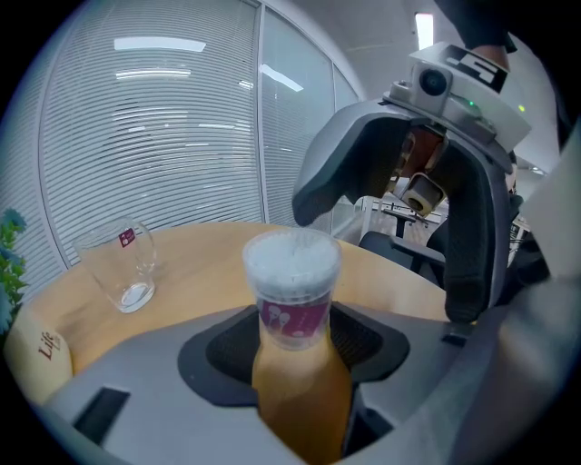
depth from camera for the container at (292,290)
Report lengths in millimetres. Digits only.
59
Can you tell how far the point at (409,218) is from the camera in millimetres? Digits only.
754
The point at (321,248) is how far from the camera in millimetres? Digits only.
82
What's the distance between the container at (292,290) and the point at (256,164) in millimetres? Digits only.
839
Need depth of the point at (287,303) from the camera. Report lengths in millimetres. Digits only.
61
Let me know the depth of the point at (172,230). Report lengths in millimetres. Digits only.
341
